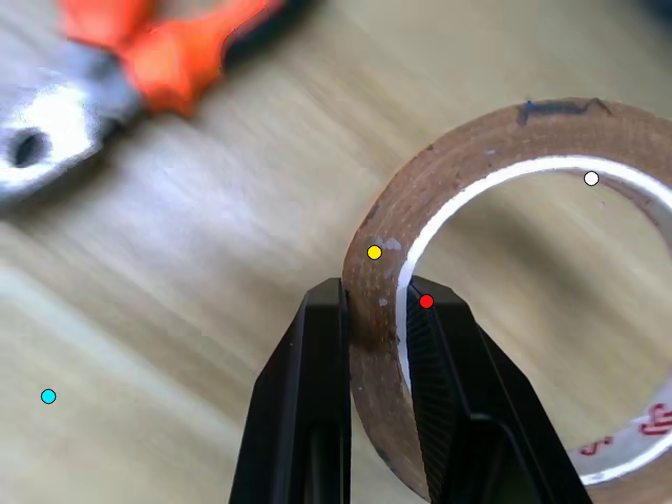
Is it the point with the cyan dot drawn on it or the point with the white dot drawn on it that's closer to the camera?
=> The point with the white dot drawn on it
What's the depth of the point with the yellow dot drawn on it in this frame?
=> About 9.1 cm
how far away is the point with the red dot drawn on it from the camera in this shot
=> About 8.0 cm
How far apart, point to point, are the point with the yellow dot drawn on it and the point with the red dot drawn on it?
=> About 1.7 cm
